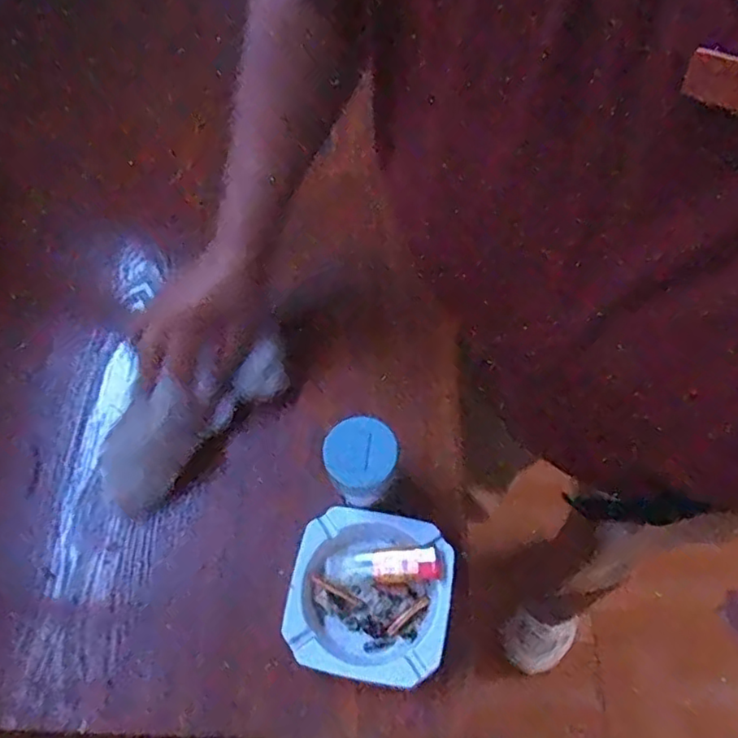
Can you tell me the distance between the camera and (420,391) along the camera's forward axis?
1.656ft

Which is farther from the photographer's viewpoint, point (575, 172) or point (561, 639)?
point (561, 639)

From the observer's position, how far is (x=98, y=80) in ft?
1.28

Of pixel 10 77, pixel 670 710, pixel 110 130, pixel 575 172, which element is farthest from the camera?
pixel 670 710

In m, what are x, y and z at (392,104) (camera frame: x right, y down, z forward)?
(0.017, -0.198, 0.466)

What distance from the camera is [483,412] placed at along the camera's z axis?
495 millimetres

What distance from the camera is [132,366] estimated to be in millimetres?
477

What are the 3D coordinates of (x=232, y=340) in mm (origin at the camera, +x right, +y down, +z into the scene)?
(-108, -23, 492)

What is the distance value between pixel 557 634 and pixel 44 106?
3.406 ft

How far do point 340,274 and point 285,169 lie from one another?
0.09 metres

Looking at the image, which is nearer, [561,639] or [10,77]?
[10,77]

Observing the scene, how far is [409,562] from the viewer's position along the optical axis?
16.30 inches

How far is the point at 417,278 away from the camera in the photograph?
500 millimetres

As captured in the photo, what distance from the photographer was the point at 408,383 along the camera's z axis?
0.51m

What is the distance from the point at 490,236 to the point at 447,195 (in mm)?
46

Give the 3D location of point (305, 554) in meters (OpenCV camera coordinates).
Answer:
(-0.044, 0.127, 0.425)

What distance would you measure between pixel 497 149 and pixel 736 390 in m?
0.24

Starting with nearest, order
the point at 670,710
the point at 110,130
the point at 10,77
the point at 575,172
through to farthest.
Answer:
the point at 10,77
the point at 110,130
the point at 575,172
the point at 670,710

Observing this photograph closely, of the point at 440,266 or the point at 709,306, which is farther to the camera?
the point at 440,266

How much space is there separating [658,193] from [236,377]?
343 millimetres

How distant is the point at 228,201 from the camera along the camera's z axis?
47.2 centimetres

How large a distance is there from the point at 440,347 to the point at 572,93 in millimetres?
210

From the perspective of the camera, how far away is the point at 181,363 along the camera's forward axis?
1.594ft
